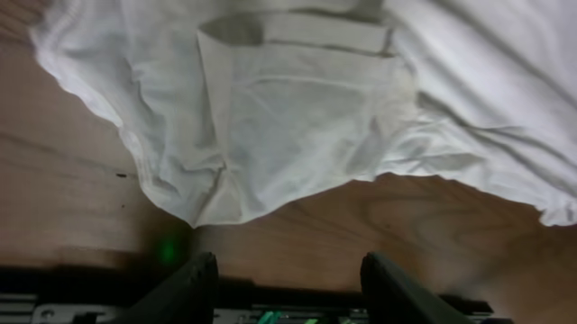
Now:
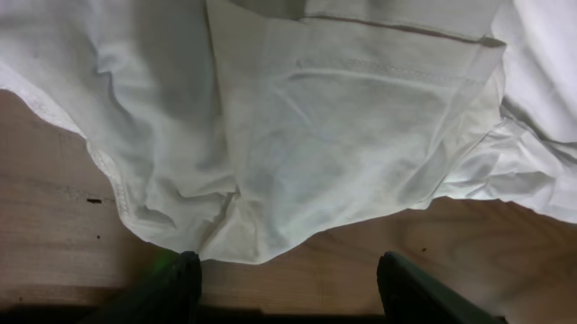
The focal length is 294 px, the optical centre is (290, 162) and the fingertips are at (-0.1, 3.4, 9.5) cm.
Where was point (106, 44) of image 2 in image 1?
[137, 63]
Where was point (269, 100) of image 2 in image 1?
[241, 97]
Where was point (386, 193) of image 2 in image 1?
[335, 167]
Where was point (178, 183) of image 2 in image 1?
[182, 159]
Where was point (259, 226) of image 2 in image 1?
[240, 190]
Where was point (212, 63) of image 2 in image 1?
[202, 75]
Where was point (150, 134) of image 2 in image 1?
[163, 122]
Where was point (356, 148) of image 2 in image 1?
[308, 131]
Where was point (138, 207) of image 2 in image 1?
[154, 176]
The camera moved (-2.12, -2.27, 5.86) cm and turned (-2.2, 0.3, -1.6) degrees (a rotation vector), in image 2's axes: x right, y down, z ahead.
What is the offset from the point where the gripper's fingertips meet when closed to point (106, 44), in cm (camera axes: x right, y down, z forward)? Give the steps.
Same point in image 1: (137, 63)
Lens distortion: small
Without the rotation = (137, 63) rotated by (2.2, -0.3, 1.6) degrees = (136, 46)
Disparity in x = 136 - 106 = 30 px
Pixels from centre = 136 - 290 = -154 px
Depth = (focal length * move right - pixels from centre * move ahead) / disparity = (294 * (-2.12) - (-154) * 5.86) / 30 = (-623.28 - (-902.44)) / 30 = 279.16 / 30 = 9.3 cm
Right of the camera = (x - centre x) * depth / focal length = (106 - 290) * 9.3 / 294 = -5.8 cm
Down from the camera = (y - centre y) * depth / focal length = (44 - 162) * 9.3 / 294 = -3.7 cm
From the fingertips = (right, down, depth) - fingertips = (-5.8, -3.7, 9.3) - (-0.1, 3.4, 9.5) = (-5.7, -7.1, -0.2) cm
Between the fingers? no
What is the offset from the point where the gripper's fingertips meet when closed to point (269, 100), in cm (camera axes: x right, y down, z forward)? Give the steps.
Same point in image 1: (241, 97)
Lens distortion: small
Without the rotation = (241, 97) rotated by (2.2, -0.3, 1.6) degrees = (241, 84)
Disparity in x = 241 - 269 = -28 px
Pixels from centre = 241 - 290 = -49 px
Depth = (focal length * move right - pixels from centre * move ahead) / disparity = (294 * (-2.12) - (-49) * 5.86) / (-28) = (-623.28 - (-287.14)) / (-28) = -336.14 / (-28) = 12.0 cm
Right of the camera = (x - centre x) * depth / focal length = (269 - 290) * 12.0 / 294 = -0.9 cm
Down from the camera = (y - centre y) * depth / focal length = (100 - 162) * 12.0 / 294 = -2.5 cm
From the fingertips = (right, down, depth) - fingertips = (-0.9, -2.5, 12.0) - (-0.1, 3.4, 9.5) = (-0.8, -5.9, 2.5) cm
Between the fingers? no
